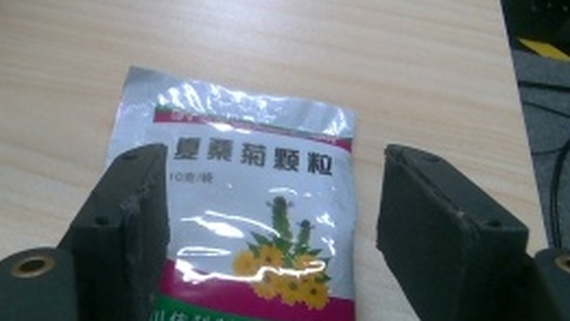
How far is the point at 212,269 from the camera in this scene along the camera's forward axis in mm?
110

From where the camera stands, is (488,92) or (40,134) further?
(488,92)

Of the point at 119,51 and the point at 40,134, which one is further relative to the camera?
the point at 119,51

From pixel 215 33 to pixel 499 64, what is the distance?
0.10 metres

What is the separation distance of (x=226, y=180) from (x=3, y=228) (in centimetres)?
5.8

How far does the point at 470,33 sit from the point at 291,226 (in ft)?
0.37

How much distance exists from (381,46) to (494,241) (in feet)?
0.37

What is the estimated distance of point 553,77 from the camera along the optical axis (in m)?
1.14

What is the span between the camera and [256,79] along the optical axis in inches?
6.08

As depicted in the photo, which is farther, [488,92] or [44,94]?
[488,92]

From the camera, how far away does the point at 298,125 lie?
0.451 feet

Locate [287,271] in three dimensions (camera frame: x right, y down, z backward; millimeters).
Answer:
(0, 26, -113)

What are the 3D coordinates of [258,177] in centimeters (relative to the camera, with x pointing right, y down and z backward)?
(-0.7, 0.5, -12.4)

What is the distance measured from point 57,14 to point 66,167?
0.209 ft

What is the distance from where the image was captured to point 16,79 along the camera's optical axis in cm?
13.8

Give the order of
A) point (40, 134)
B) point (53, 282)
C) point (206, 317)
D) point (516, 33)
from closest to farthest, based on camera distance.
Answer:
point (53, 282), point (206, 317), point (40, 134), point (516, 33)

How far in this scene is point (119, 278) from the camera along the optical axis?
66 millimetres

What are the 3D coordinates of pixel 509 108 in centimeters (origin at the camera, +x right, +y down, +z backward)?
(7.4, -1.7, -16.5)

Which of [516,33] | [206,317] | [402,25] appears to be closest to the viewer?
[206,317]

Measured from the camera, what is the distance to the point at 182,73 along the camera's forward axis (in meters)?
0.15

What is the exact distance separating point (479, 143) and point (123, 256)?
4.84 inches

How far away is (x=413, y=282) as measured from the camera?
8.8cm

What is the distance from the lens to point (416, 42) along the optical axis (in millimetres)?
176
